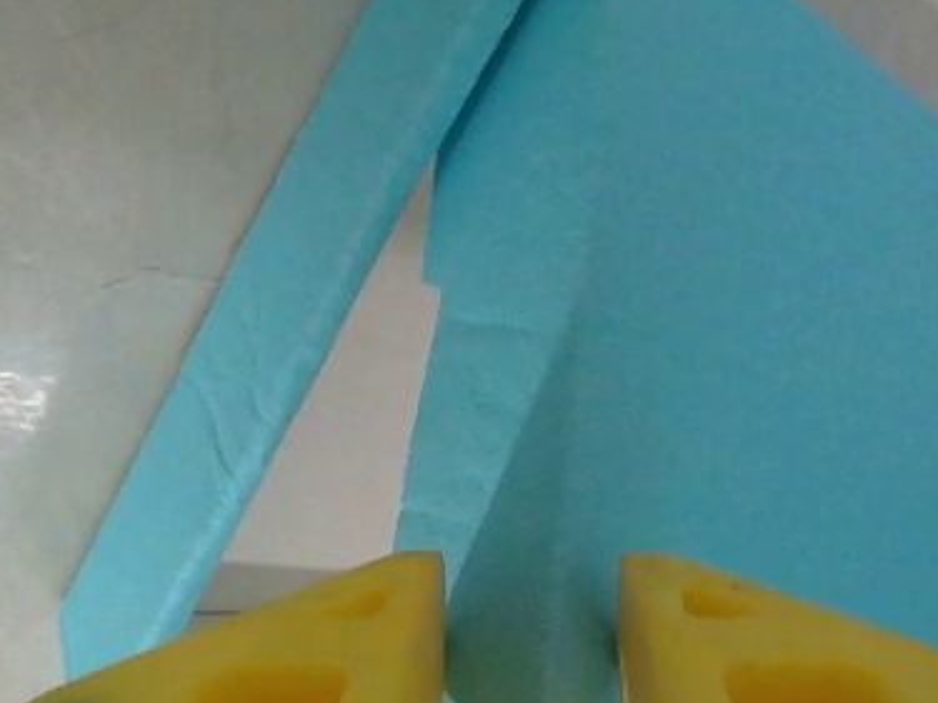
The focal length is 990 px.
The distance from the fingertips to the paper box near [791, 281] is 6cm.
